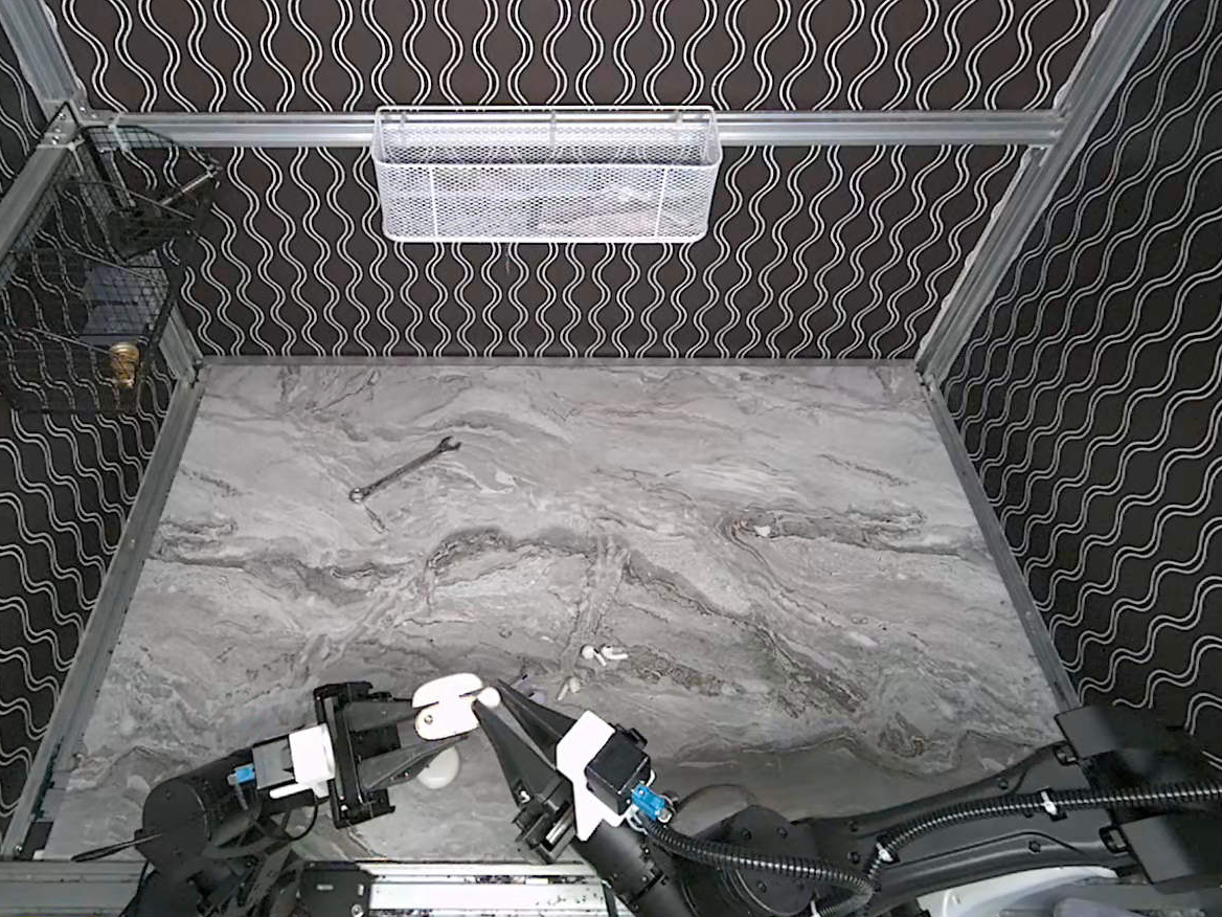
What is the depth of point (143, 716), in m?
0.884
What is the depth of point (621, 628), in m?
0.949
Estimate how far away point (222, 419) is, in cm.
116.0
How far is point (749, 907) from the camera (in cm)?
43.0
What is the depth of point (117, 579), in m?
1.047
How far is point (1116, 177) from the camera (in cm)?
88.0
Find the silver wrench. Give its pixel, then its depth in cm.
(354, 494), 107.0 cm
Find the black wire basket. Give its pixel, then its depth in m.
(84, 298), 0.927 m
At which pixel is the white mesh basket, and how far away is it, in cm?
(489, 172), 61.1 cm
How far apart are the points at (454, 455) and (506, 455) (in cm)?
7.5
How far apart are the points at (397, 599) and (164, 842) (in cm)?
45.3
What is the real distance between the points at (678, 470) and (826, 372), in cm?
32.8
